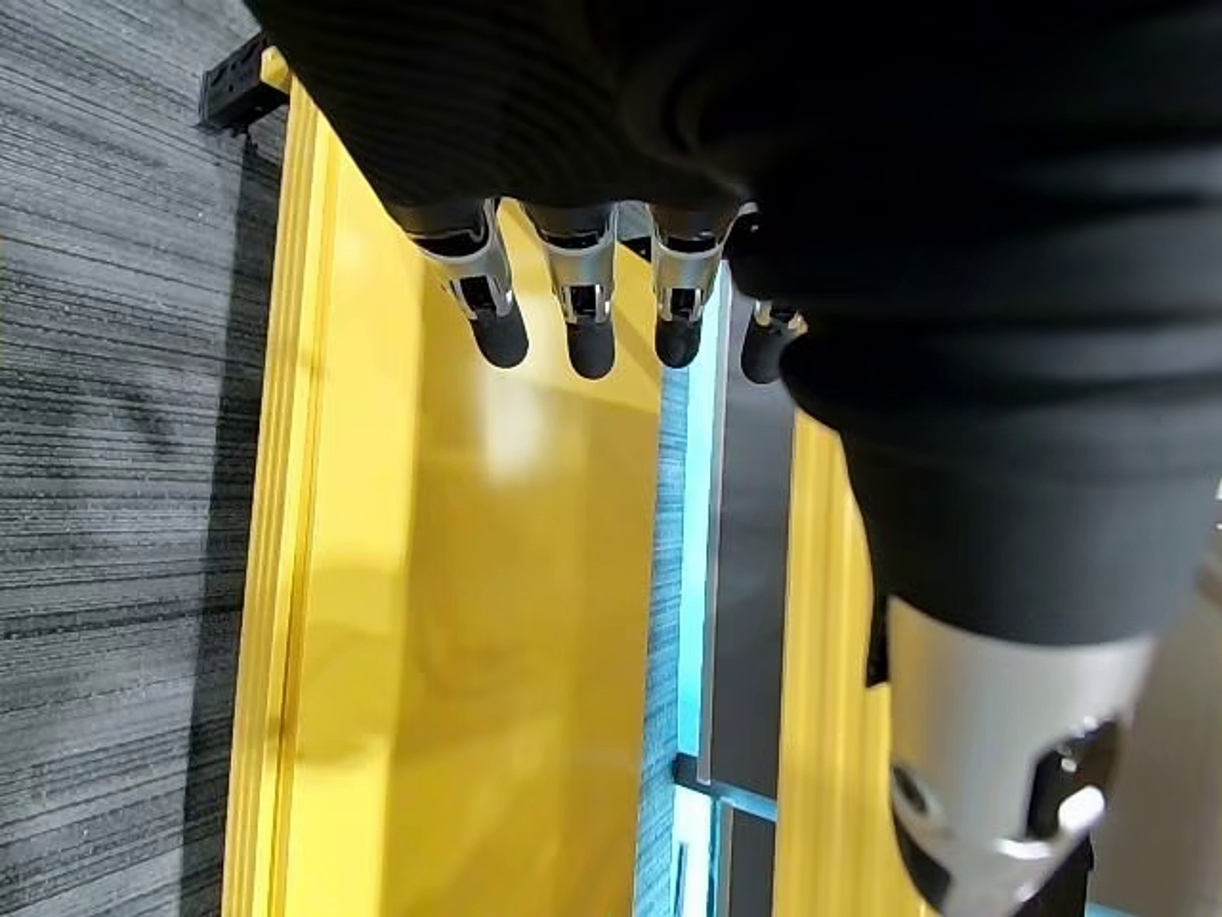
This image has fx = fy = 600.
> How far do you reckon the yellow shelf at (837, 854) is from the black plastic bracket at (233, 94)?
About 58.0 cm
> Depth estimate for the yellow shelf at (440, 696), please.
About 42.9 cm
